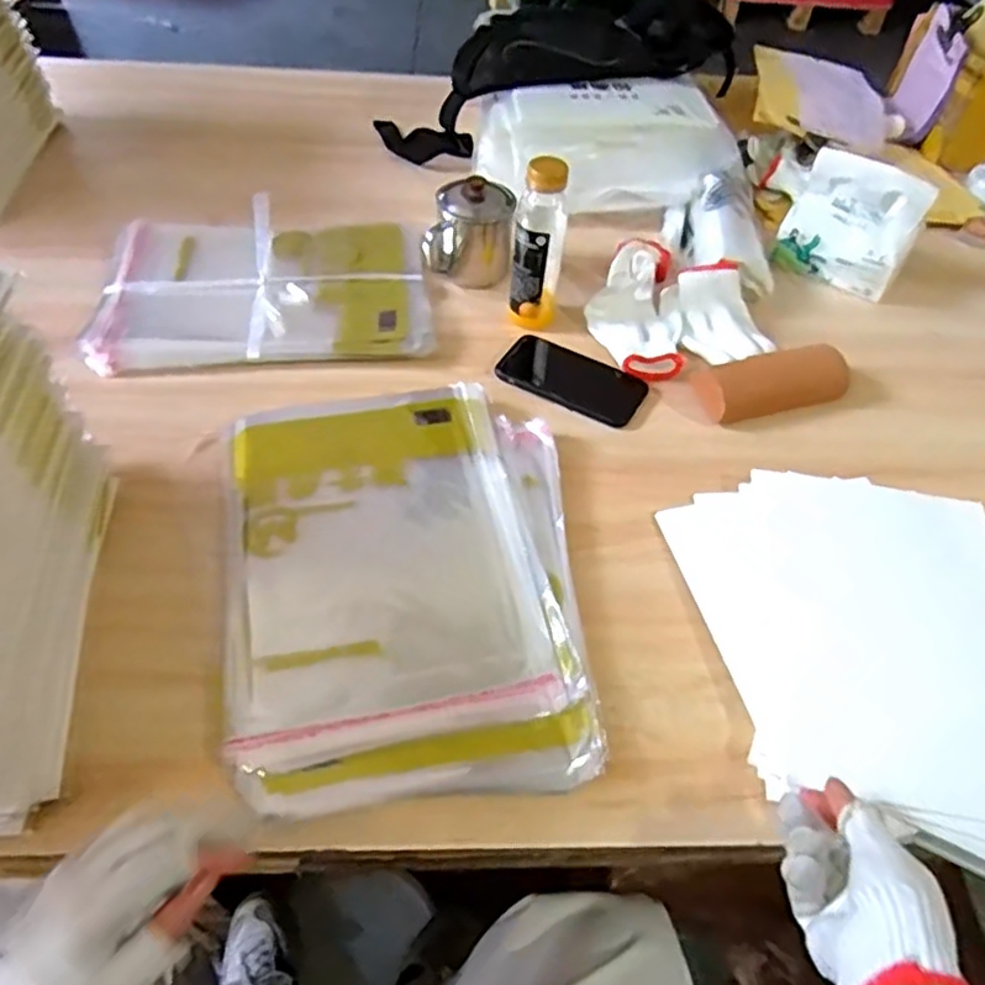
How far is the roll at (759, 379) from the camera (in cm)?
75.1
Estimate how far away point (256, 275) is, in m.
0.82
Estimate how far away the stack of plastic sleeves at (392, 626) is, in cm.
60.9
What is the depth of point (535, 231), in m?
0.75
